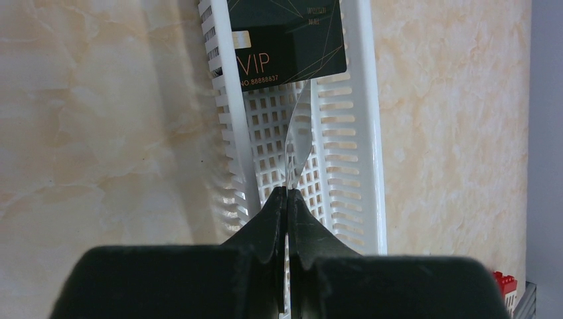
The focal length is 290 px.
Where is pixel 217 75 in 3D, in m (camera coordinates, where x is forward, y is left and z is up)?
(0.160, 0.038, 0.047)

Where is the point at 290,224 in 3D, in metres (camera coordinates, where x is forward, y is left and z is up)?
(0.096, -0.001, -0.021)

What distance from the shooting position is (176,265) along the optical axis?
0.032 meters

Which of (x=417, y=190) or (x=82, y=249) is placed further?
(x=417, y=190)

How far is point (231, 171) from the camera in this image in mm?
177

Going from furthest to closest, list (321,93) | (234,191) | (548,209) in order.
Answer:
(548,209), (321,93), (234,191)

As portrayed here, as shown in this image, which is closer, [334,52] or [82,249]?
[82,249]

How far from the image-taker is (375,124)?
190mm

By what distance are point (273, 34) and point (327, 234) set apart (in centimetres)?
11.6

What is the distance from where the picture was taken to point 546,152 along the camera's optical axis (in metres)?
0.556

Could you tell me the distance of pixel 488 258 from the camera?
0.471m

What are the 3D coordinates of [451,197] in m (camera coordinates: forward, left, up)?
(0.365, -0.211, -0.048)

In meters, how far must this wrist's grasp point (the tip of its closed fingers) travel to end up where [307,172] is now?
0.064

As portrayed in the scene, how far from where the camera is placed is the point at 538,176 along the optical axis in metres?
0.569

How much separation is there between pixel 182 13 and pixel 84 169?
0.094 metres

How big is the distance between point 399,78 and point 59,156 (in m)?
0.269

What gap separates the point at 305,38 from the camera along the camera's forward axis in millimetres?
170

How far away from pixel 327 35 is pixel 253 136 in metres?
0.078

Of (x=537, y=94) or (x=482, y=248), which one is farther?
(x=537, y=94)

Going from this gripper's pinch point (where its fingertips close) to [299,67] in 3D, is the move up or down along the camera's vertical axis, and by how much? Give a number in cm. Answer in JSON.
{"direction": "up", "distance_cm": 7.4}

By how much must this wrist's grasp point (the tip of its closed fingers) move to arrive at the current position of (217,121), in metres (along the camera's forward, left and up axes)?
(0.021, 0.041, 0.042)

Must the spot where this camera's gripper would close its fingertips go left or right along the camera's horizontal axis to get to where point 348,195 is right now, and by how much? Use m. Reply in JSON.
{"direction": "right", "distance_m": 0.047}

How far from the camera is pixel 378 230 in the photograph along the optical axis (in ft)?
0.664

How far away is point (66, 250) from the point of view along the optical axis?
0.132 m

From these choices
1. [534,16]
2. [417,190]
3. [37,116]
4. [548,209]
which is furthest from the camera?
[548,209]

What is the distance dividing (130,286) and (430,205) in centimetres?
35.9

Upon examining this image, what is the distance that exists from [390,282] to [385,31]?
0.886 ft
